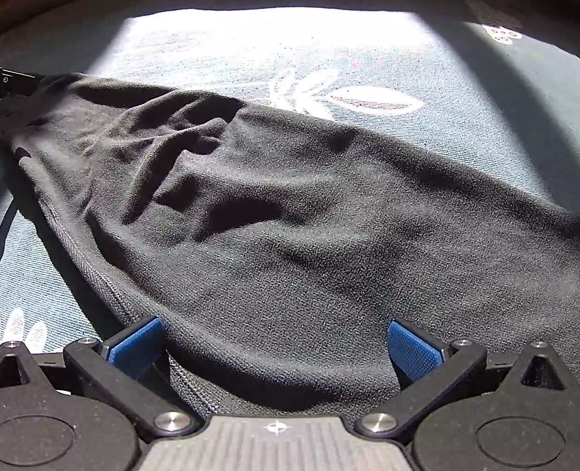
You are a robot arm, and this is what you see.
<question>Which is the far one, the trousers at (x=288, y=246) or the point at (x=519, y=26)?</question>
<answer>point at (x=519, y=26)</answer>
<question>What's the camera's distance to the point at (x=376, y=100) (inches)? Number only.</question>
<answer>7.9</answer>
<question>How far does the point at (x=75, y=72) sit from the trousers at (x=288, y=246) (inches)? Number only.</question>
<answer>12.2</answer>
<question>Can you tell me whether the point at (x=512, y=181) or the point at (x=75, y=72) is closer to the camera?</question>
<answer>point at (x=512, y=181)</answer>
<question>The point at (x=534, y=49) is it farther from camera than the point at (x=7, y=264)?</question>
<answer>yep</answer>
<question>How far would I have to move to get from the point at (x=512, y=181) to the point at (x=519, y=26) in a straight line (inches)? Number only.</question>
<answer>10.0</answer>
